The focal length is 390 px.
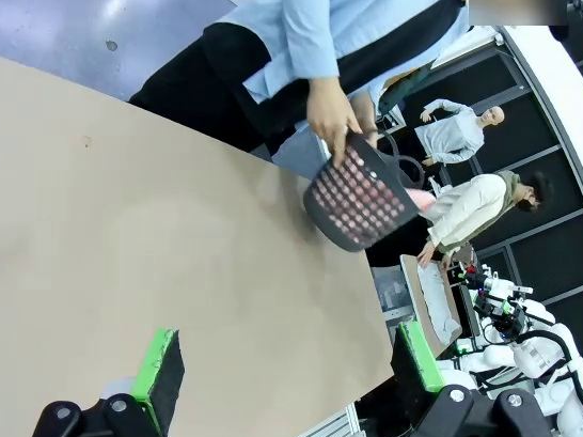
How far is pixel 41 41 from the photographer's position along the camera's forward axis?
140.5 centimetres

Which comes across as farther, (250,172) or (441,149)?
(441,149)

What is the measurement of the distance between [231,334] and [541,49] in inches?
208.57

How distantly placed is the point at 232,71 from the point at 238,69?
0.50 inches

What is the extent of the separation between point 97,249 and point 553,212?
472.4cm

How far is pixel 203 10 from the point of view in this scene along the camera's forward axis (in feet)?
9.180

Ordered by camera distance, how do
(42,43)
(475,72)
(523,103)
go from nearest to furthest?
(42,43), (523,103), (475,72)

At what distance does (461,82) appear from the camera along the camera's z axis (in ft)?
15.485

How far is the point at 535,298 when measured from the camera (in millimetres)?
3822

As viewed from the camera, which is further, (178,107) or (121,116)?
(178,107)

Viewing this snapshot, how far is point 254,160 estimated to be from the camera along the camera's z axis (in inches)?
33.70

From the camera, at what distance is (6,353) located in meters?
0.303

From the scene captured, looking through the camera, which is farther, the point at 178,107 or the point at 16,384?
the point at 178,107

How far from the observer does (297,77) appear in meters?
0.704

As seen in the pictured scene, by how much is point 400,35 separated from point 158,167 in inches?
21.19

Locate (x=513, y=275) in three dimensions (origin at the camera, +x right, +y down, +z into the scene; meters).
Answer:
(2.633, 0.659, 4.056)

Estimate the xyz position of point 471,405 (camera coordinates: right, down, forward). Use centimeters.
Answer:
(5.2, 5.3, 9.4)

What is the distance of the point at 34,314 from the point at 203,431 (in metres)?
0.277

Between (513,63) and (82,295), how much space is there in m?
5.456

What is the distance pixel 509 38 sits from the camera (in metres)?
4.277

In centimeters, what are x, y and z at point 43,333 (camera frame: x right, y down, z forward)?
(-27.0, 12.4, 34.8)

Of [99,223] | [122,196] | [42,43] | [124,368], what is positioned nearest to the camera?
[124,368]

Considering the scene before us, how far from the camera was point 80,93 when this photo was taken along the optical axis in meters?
0.503
